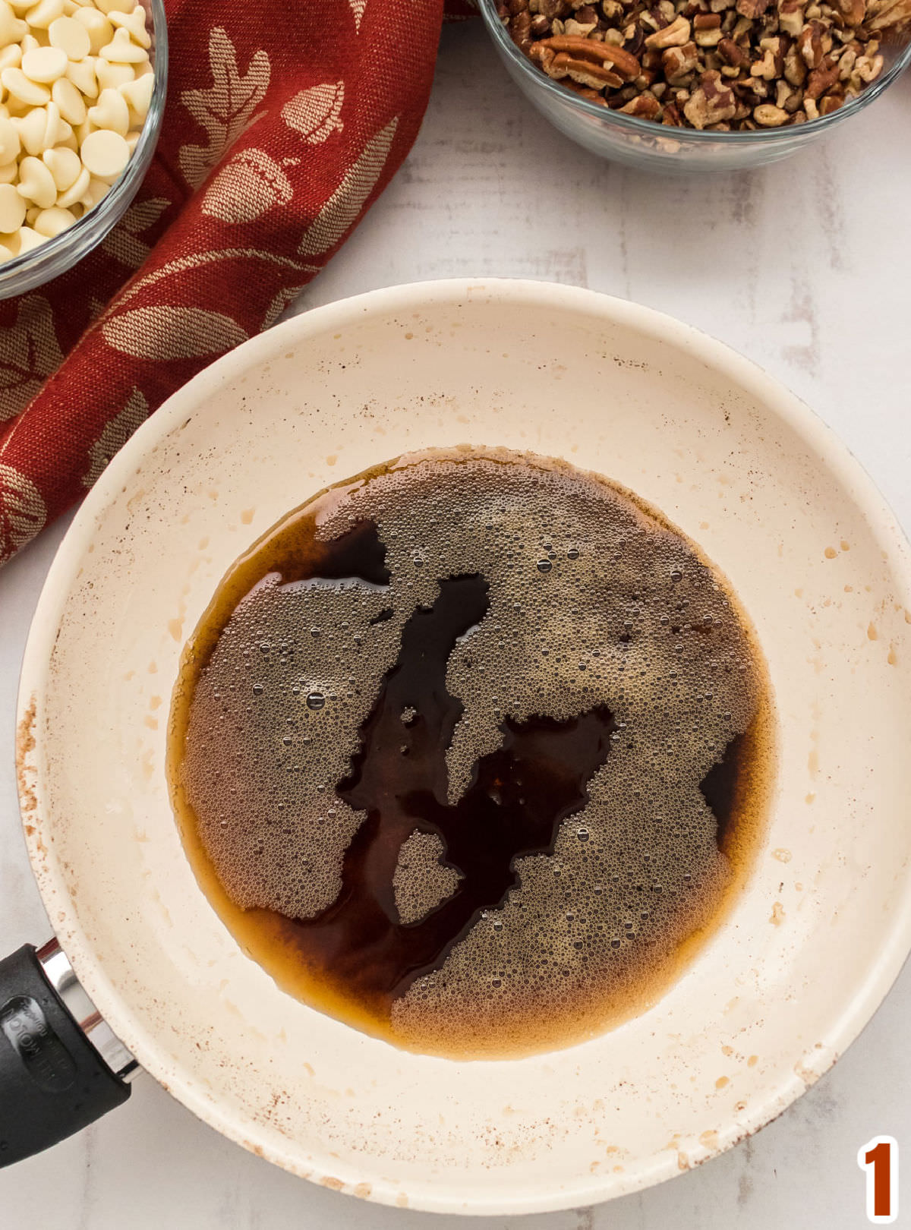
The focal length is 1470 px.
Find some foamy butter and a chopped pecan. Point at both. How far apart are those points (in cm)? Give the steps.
Foamy butter: at (471, 749), depth ~ 41.4 cm
Chopped pecan: at (595, 53), depth ~ 38.1 cm
Difference in the image plane ~ 18.6 cm
Depth difference = 41.4 - 38.1 = 3.3 cm
Straight-line distance = sqrt(difference in the image plane**2 + depth difference**2) = sqrt(18.6**2 + 3.3**2) = 18.9 cm
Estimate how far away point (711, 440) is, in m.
0.41
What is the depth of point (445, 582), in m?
0.42
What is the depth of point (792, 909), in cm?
40.5
